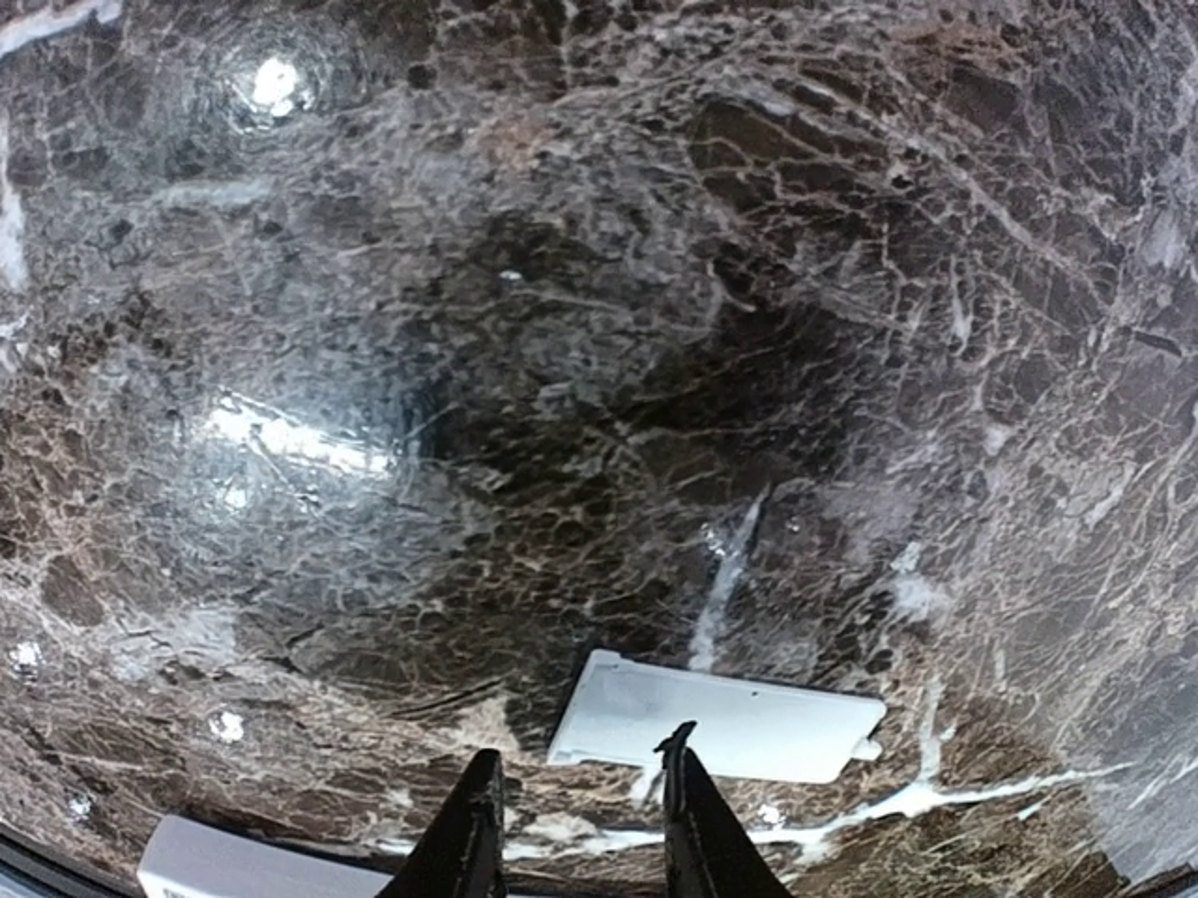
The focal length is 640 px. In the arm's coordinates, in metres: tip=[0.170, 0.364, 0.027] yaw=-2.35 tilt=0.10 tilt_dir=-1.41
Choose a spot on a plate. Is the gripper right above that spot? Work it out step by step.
Plate: pixel (721, 721)
Going straight down, the gripper lands at: (579, 719)
Offset right in the picture ≈ 0.026 m
Offset up in the picture ≈ -0.002 m
Picture right, in the arm's axes = (cos(yaw), sin(yaw)) = (cos(-2.35), sin(-2.35)) = (-0.703, -0.711)
Picture up, in the arm's axes = (-sin(yaw), cos(yaw)) = (0.711, -0.703)
Move = offset right × picture right + offset up × picture up = 0.026 × (-0.703, -0.711) + (-0.002) × (0.711, -0.703) = (-0.020, -0.017) m
New position = tip + move = (0.170, 0.364) + (-0.020, -0.017) = (0.150, 0.347) m
Distance to move = √((-0.020)² + (-0.017)²) = 0.026 m
Lined up (within 0.02 m)? 0.026 ≥ 0.02, so no
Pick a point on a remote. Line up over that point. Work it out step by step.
Remote: pixel (225, 865)
Going straight down, the gripper lands at: (579, 719)
Offset right in the picture ≈ -0.082 m
Offset up in the picture ≈ -0.044 m
Picture right, in the arm's axes = (cos(yaw), sin(yaw)) = (cos(-2.35), sin(-2.35)) = (-0.703, -0.711)
Picture up, in the arm's axes = (-sin(yaw), cos(yaw)) = (0.711, -0.703)
Move = offset right × picture right + offset up × picture up = -0.082 × (-0.703, -0.711) + (-0.044) × (0.711, -0.703) = (0.026, 0.089) m
New position = tip + move = (0.170, 0.364) + (0.026, 0.089) = (0.196, 0.453) m
Distance to move = √(0.026² + 0.089²) = 0.093 m
Lined up before moving (within 0.02 m)? 0.093 ≥ 0.02, so no
